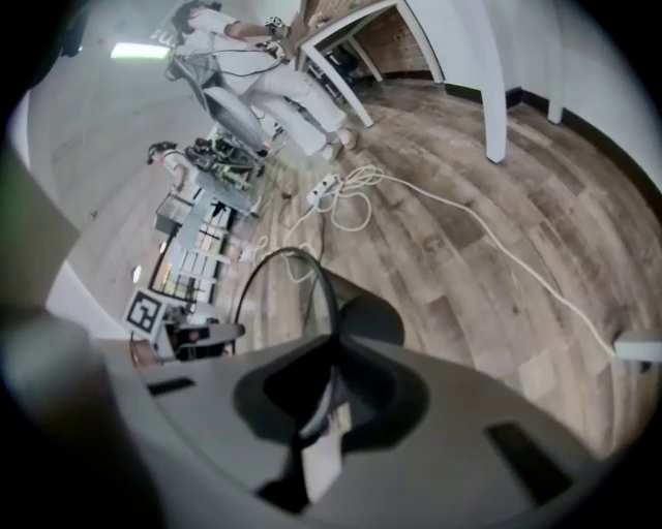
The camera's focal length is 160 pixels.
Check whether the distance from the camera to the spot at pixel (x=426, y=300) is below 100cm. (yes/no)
yes
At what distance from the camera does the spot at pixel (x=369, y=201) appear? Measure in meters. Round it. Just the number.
0.69
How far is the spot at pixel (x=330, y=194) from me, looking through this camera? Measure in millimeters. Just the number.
911
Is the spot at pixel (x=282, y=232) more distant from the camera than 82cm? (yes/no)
yes
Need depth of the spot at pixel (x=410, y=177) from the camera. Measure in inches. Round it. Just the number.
23
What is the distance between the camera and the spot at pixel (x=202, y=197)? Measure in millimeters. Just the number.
1842
